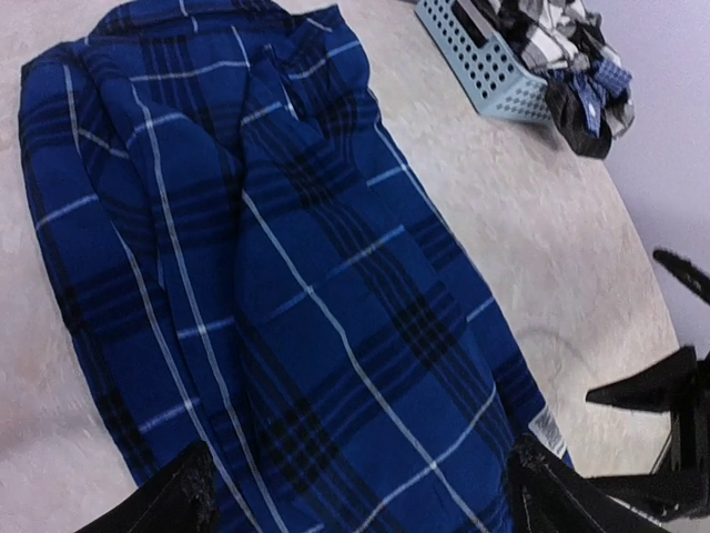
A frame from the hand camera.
(1) Does reaching the perforated grey basket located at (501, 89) mean moving the hand left or right?
Solution: right
(2) If you want to line up with the cloth located at (272, 300), is it a left or a right move?
Solution: left
(3) The perforated grey basket: how far in front of the fingers, along the direction the hand points, in cm? Digits only.
Solution: 35.2
